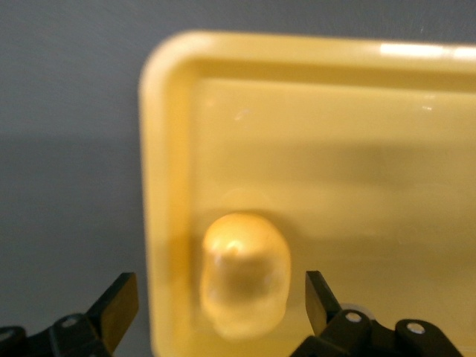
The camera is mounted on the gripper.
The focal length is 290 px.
fingertips to the potato (inches) ... 1.0
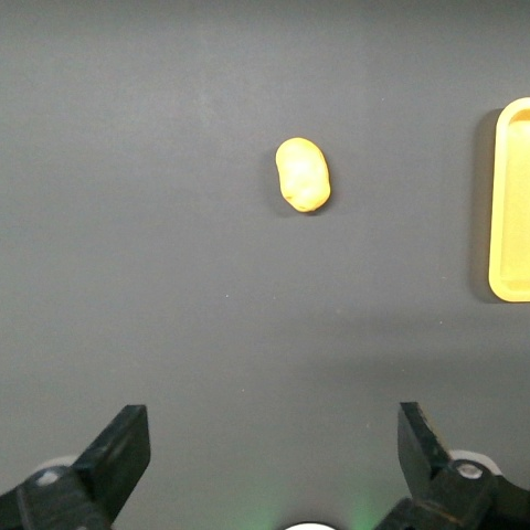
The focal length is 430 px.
fingertips to the potato (inches) ... 16.0
